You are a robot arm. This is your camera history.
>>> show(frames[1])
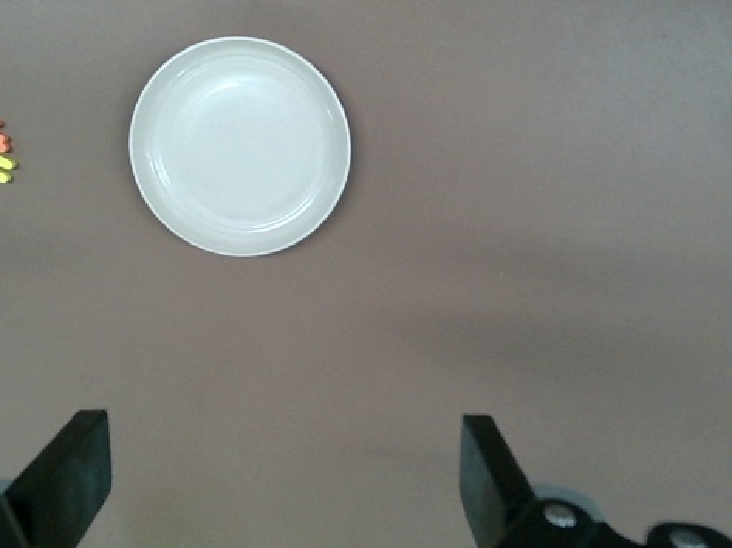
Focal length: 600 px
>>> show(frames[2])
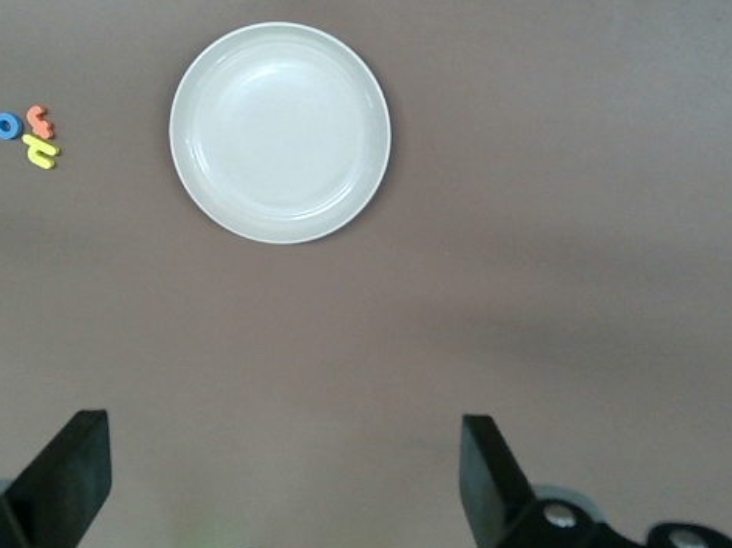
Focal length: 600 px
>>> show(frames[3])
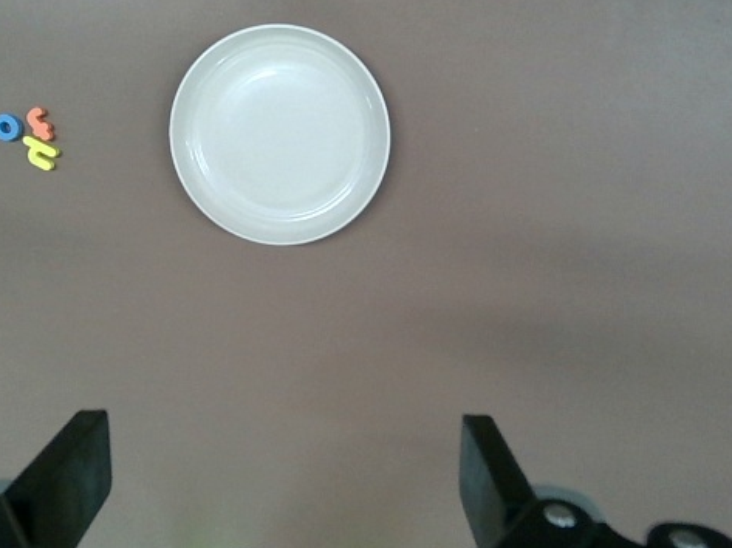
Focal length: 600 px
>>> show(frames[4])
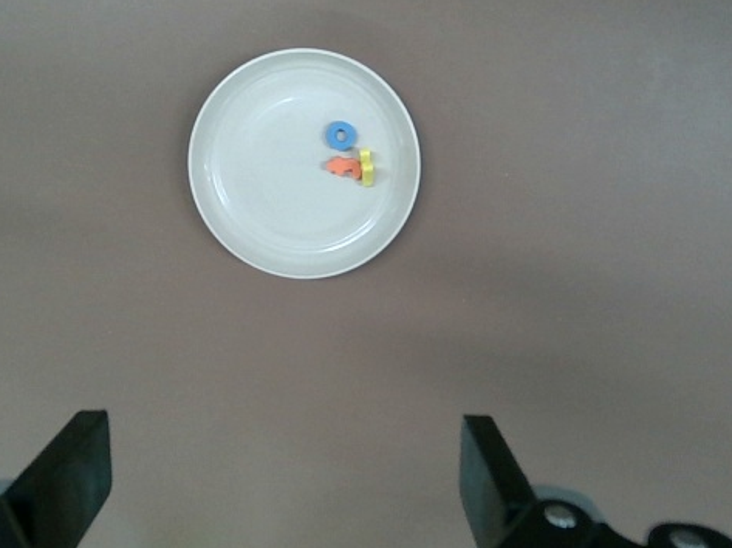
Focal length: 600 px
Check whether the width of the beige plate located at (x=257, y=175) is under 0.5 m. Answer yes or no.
Yes

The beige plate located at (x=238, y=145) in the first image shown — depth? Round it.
0.56 m from the camera.

